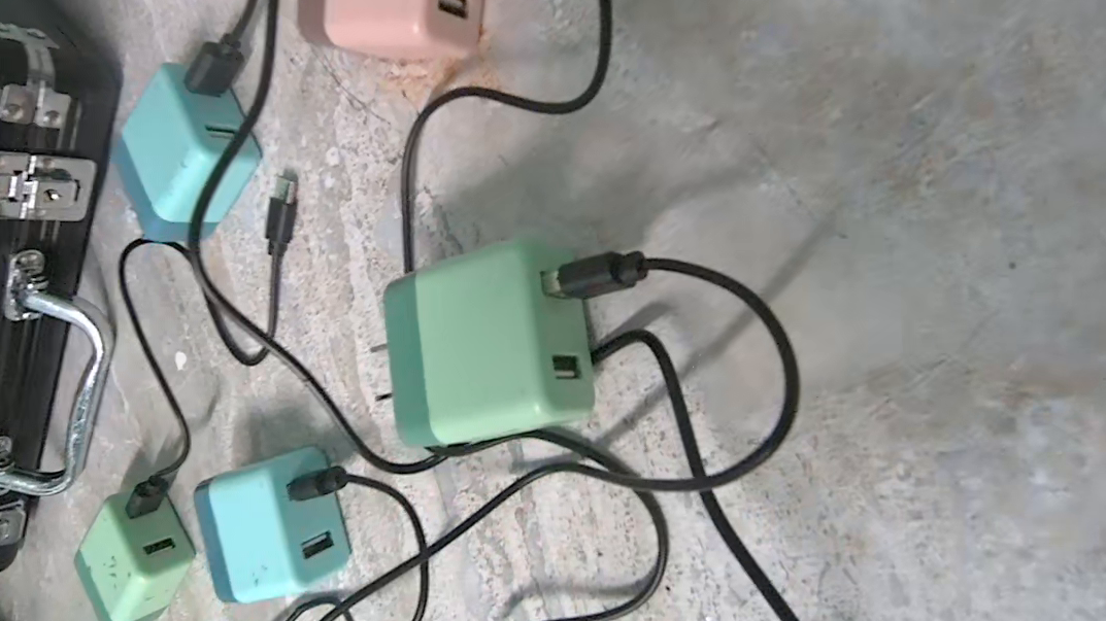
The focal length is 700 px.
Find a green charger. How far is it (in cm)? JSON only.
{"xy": [489, 340], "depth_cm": 16.3}
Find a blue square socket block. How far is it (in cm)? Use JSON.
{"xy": [276, 541], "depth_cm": 22.1}
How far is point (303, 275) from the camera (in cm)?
24.3
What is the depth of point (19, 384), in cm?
34.1
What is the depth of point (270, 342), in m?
0.253
